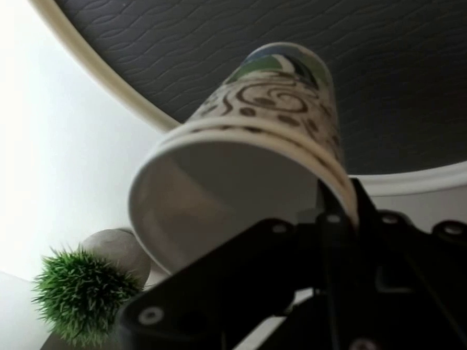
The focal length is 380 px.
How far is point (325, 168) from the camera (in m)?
0.131
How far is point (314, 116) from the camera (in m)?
0.149
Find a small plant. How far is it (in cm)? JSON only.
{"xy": [82, 289], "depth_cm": 40.6}
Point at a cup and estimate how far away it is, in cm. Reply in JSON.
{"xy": [205, 193], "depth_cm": 18.8}
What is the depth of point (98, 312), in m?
0.406
